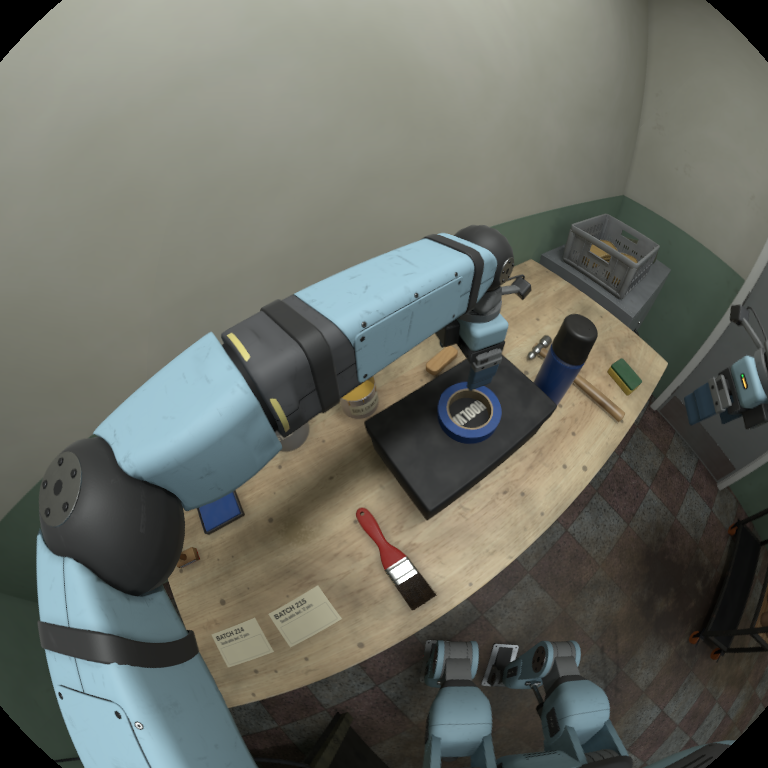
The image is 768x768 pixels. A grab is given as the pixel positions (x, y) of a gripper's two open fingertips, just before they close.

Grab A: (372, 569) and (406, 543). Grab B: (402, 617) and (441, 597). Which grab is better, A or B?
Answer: A

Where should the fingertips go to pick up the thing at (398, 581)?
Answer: [[376, 576], [415, 550]]

